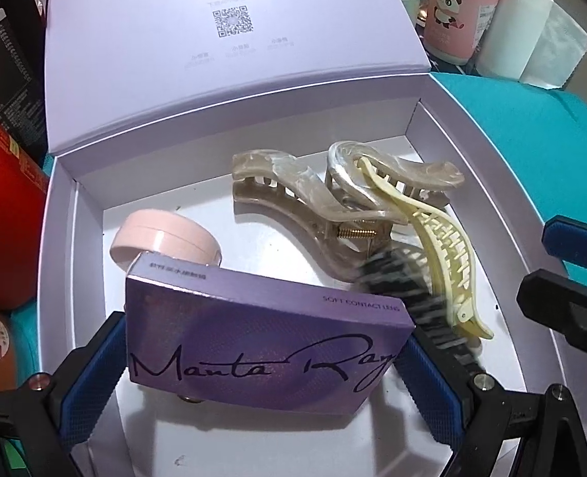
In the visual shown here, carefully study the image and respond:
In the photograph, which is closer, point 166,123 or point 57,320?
point 57,320

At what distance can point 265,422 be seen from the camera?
0.423 ft

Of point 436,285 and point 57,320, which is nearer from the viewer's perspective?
point 57,320

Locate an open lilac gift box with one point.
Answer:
(537, 329)

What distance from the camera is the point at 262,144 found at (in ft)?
0.571

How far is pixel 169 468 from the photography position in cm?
11.4

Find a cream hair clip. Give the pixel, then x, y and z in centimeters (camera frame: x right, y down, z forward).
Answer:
[445, 256], at (7.2, 0.9, 13.7)

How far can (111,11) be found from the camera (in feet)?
0.399

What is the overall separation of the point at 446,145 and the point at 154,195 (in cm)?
18.2

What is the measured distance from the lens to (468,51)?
265 mm

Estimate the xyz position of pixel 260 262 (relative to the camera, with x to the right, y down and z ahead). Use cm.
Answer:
(-1.7, 1.3, 16.4)

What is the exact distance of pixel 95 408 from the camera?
0.069 metres

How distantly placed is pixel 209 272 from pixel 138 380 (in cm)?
5.1

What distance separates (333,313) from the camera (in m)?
0.090

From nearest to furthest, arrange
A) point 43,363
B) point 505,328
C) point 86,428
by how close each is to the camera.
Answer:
point 86,428 → point 43,363 → point 505,328

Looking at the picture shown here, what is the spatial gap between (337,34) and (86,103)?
0.140 metres

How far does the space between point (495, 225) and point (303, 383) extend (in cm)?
13.2

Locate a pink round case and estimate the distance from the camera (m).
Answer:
[168, 239], 0.115 m

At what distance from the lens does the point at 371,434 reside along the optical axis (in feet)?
0.418

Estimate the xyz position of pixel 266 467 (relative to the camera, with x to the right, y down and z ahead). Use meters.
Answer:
(-0.009, 0.107, 0.119)
